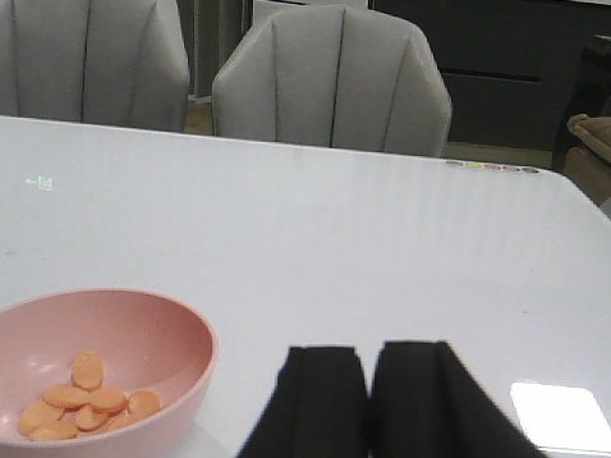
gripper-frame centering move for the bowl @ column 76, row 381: left: 17.0 centimeters / down: 15.2 centimeters
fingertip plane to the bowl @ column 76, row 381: 22.1 centimeters
